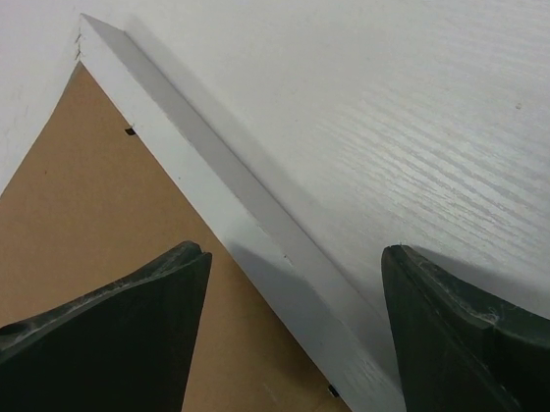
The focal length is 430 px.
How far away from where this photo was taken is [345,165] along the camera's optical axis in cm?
15.9

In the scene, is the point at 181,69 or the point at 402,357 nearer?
the point at 402,357

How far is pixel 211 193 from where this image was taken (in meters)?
0.170

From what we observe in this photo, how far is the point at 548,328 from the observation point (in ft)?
0.239

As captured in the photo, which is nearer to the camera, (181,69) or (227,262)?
(227,262)

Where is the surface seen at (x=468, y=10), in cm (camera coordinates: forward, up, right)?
(13.5, 6.5, 6.4)

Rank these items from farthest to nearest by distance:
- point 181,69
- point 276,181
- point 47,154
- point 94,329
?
point 47,154, point 181,69, point 276,181, point 94,329

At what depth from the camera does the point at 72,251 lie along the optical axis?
226mm

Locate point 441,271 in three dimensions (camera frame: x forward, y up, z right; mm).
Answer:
(112, -17, 45)

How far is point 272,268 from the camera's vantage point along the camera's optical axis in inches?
6.03

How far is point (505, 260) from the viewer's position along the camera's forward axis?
12.7 cm

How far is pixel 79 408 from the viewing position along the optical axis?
68 mm

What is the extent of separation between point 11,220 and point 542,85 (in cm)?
27.5

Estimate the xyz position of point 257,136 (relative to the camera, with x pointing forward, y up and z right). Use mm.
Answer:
(183, 30, -7)

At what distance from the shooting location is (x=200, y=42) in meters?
0.204

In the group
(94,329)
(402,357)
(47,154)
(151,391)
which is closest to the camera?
(94,329)

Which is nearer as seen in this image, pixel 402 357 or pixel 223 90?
pixel 402 357

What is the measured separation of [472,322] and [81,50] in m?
0.221

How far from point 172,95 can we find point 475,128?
136mm

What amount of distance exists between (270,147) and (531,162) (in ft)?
0.320

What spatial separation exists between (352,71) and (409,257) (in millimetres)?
75

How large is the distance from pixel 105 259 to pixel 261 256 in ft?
0.311

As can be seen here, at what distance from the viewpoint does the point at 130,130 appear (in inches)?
7.89
